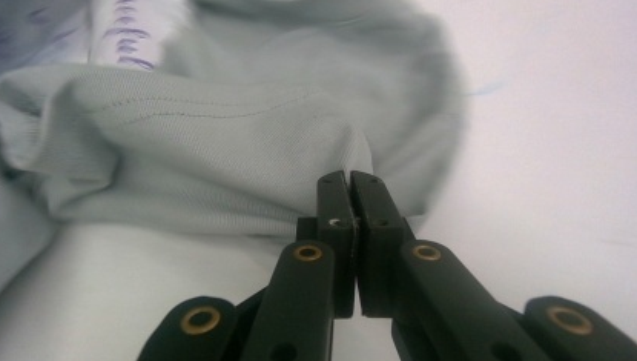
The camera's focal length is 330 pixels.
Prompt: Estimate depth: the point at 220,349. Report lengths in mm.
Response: 52

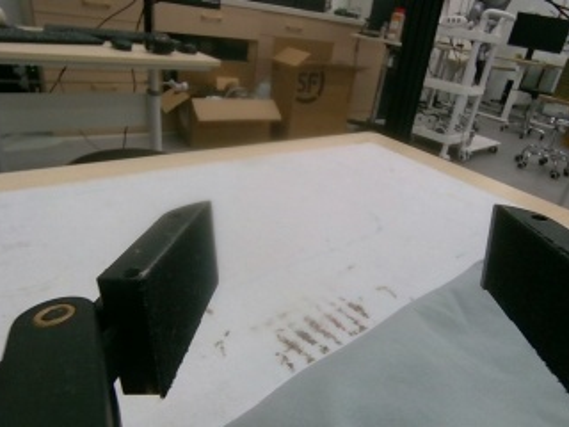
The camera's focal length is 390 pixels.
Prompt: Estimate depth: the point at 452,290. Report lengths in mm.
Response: 236

